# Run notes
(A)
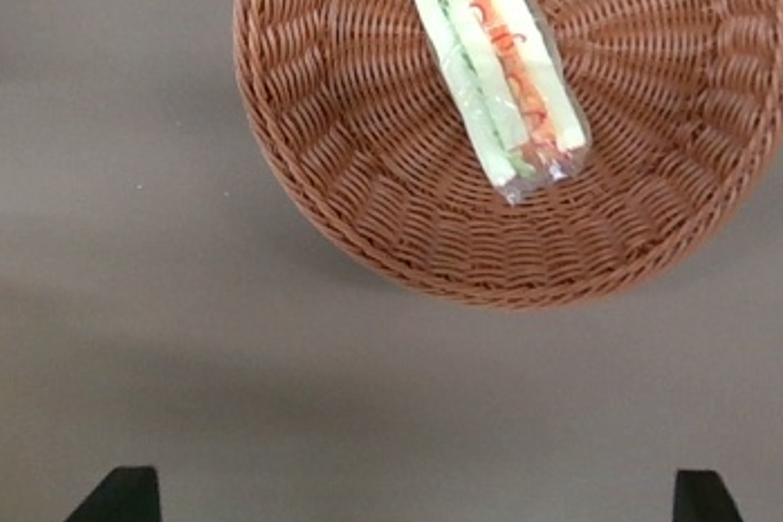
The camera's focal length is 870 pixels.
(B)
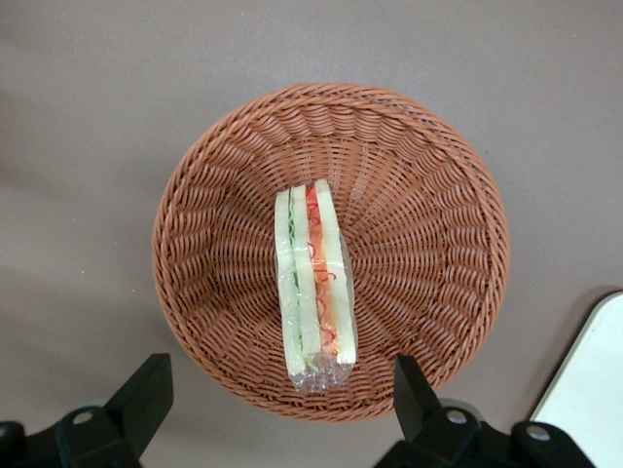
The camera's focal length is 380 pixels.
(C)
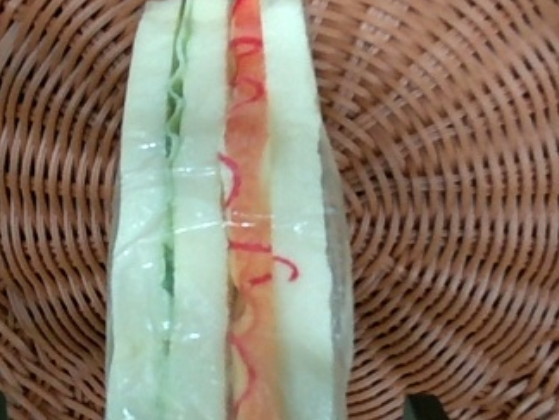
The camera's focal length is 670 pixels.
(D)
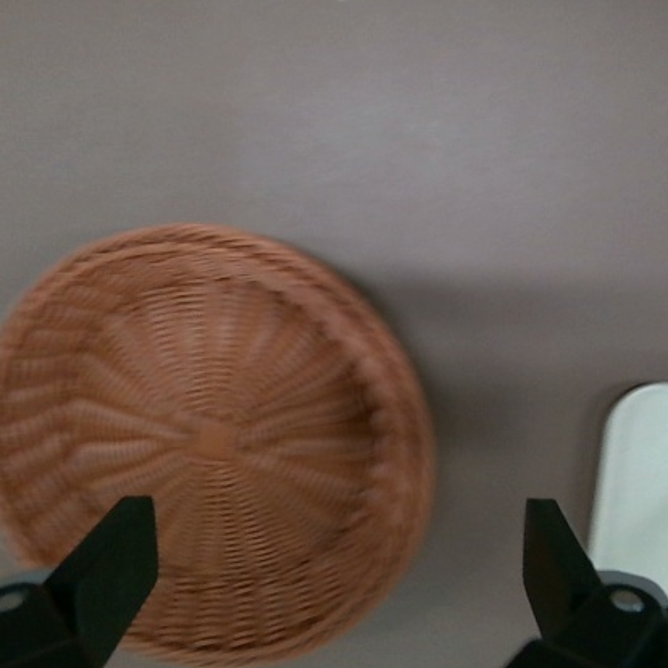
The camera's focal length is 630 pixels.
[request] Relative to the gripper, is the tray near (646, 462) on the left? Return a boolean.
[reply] false
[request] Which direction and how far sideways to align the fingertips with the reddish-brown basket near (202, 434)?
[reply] left by 0.117 m
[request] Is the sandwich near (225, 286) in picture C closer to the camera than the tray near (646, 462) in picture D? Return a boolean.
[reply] true
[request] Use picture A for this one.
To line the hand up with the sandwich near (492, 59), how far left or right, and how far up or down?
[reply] right by 0.015 m and up by 0.078 m
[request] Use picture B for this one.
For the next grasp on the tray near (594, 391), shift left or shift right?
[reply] right
